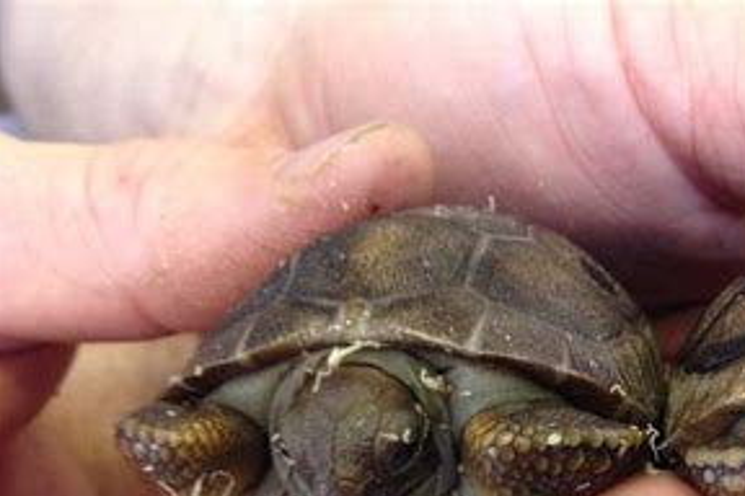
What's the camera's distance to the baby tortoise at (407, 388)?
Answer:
15.5 centimeters
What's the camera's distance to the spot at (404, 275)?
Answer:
15.8 centimeters
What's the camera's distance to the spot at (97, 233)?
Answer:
18.0 centimeters
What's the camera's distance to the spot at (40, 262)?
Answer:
18.3 centimeters
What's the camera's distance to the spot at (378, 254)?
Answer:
16.0 centimeters
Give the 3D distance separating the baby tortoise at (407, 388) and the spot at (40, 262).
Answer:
5.0 centimeters
